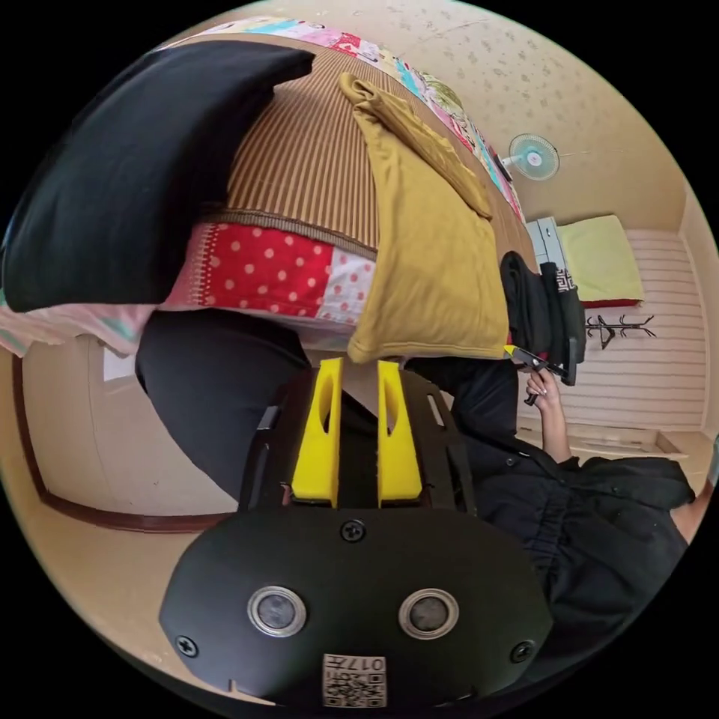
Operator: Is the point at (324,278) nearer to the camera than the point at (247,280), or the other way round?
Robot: Looking at the point at (247,280) and the point at (324,278), the camera sits closer to the point at (247,280).
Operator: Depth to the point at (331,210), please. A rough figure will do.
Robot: The distance between the camera and the point at (331,210) comes out to 0.25 metres.
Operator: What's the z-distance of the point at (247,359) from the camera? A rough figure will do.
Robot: In this image, the depth of the point at (247,359) is roughly 0.22 metres.
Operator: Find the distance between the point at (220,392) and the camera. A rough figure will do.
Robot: The depth of the point at (220,392) is 0.20 metres.
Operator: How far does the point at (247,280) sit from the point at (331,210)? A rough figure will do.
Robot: The distance of the point at (331,210) from the point at (247,280) is about 0.15 metres.
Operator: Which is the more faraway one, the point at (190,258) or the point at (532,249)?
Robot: When the point at (190,258) and the point at (532,249) are compared by camera distance, the farther is the point at (532,249).
